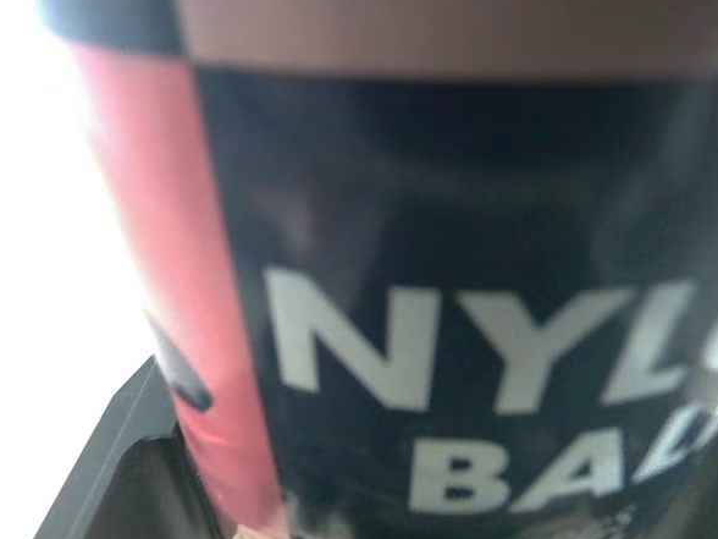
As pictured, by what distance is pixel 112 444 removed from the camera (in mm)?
62

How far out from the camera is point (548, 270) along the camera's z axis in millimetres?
47

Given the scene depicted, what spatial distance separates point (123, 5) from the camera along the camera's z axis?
0.043 m

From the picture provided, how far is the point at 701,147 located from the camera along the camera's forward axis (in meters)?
0.043

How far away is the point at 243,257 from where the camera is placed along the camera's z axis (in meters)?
0.052

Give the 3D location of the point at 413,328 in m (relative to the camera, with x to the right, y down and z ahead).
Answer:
(0.006, 0.006, 0.052)

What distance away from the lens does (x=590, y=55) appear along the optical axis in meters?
0.039

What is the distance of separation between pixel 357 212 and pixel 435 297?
12 millimetres

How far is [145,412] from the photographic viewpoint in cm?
6.5

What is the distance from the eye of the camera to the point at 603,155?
1.66 inches

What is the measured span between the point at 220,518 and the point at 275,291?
0.133ft

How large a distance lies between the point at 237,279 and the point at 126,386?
0.095 feet

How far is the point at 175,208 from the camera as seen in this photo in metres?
0.052

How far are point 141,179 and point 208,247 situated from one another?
10 mm

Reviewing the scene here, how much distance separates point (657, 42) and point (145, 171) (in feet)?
0.162

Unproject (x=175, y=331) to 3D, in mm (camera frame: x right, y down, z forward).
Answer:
(-24, 8, 63)

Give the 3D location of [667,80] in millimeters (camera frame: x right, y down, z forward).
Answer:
(26, -16, 40)
